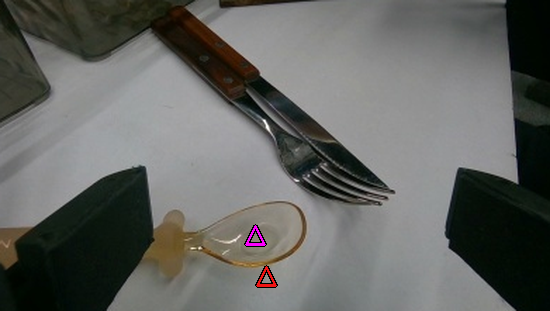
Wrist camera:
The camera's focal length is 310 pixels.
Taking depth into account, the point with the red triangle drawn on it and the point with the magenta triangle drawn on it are 1.8 centimeters apart.
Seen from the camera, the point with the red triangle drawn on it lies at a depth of 12.7 centimeters.
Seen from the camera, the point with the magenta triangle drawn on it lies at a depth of 13.6 centimeters.
